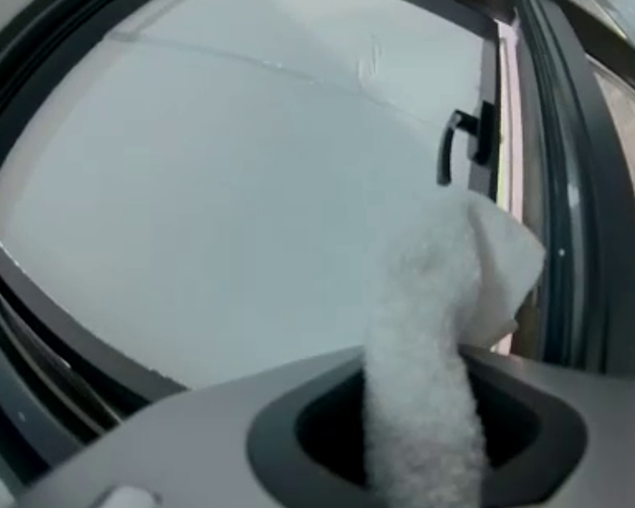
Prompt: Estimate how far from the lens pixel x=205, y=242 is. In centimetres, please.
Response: around 23.7 cm

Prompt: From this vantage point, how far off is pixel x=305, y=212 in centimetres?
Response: around 24.1 cm

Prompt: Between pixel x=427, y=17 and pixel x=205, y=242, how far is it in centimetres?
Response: around 53.1 cm

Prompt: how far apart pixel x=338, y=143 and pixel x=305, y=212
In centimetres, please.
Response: around 8.8 cm

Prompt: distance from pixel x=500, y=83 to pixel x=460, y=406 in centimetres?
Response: around 38.6 cm

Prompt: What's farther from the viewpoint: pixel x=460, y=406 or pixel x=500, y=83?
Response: pixel x=500, y=83

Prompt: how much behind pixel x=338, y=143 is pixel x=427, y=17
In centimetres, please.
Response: around 6.2 cm

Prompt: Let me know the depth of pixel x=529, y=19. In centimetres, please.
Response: around 15.8 cm

